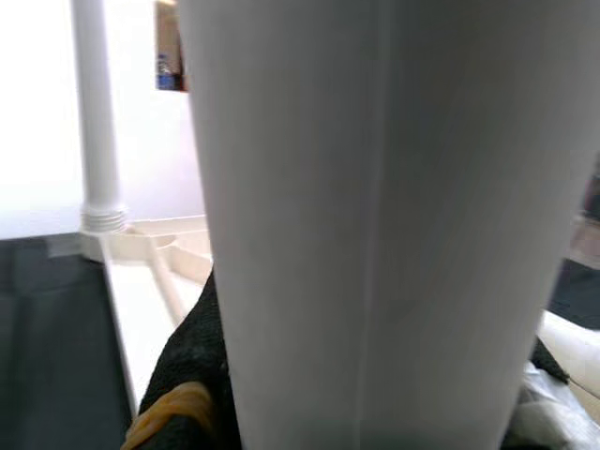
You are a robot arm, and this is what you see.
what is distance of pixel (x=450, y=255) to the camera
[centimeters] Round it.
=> 5 cm from the camera.
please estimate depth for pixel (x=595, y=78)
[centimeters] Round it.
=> Somewhere near 4 cm.
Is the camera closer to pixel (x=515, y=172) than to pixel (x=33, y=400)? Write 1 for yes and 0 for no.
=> 1
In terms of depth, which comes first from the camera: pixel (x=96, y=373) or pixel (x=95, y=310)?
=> Pixel (x=96, y=373), it seems.
